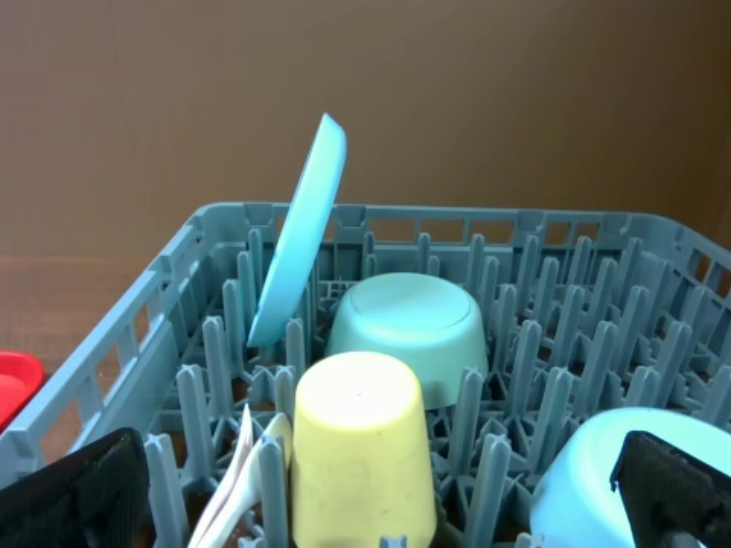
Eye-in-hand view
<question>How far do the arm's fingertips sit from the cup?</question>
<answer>Something like 0.116 meters.</answer>
